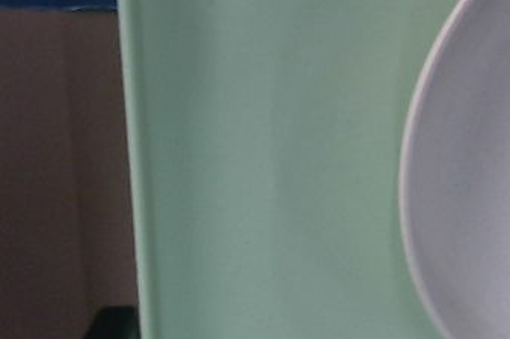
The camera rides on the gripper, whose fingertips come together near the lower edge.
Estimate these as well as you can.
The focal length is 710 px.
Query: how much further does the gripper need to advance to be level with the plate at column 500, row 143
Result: 8.2 cm
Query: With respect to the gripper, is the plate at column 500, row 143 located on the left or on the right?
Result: right
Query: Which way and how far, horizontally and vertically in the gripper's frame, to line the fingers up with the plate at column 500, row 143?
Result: 5.6 cm right, 2.7 cm up
